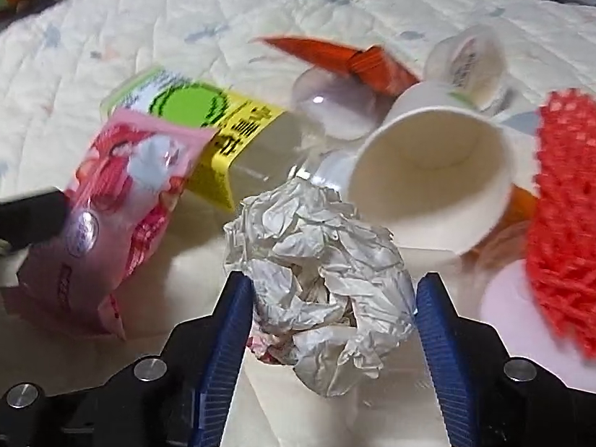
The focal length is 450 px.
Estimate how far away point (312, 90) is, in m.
0.27
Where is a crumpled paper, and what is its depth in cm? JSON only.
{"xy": [323, 275], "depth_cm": 11.9}
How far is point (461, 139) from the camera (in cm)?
17.5
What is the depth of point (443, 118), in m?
0.17
